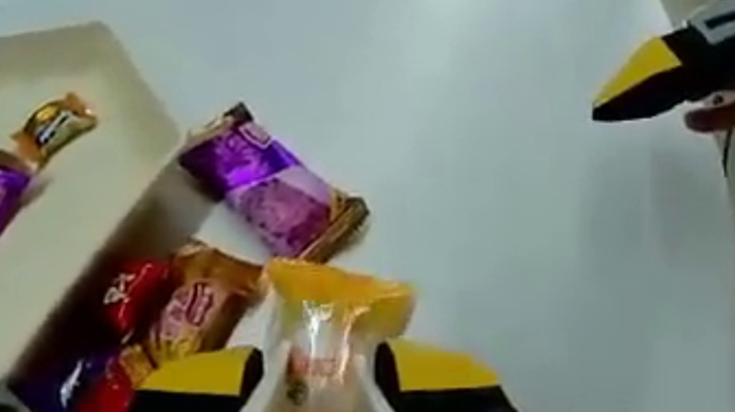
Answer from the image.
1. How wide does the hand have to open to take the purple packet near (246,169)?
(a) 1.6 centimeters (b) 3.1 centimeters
(b)
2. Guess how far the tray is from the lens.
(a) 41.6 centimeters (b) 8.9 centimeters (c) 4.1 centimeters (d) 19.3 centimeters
(d)
